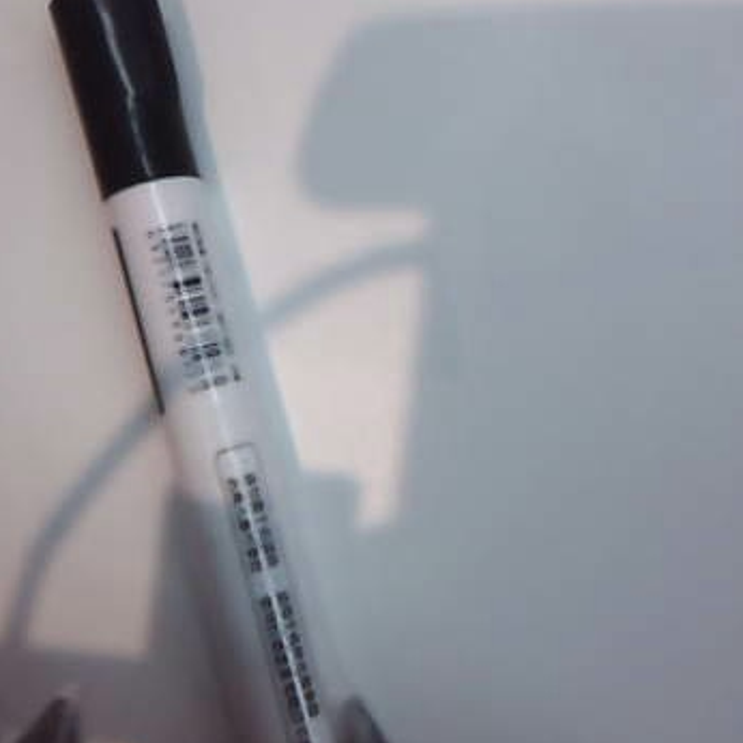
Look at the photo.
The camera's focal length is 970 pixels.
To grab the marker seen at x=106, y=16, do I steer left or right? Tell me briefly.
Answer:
My answer: left.
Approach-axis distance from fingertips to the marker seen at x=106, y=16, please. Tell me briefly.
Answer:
The marker seen at x=106, y=16 is 7.7 cm ahead.
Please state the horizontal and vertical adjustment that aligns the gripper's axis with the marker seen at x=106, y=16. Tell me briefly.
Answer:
Go 2.0 cm to the left and 4.6 cm up.
